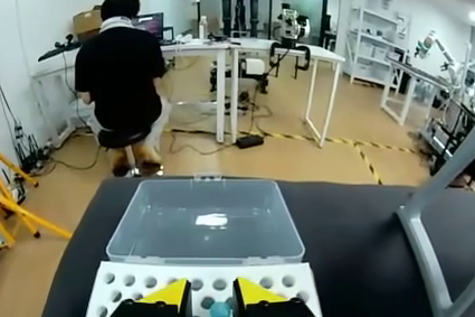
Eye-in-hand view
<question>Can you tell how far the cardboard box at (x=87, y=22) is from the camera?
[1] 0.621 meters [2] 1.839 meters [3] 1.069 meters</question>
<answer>[2]</answer>
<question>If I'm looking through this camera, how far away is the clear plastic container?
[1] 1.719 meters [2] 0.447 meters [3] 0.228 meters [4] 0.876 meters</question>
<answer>[3]</answer>
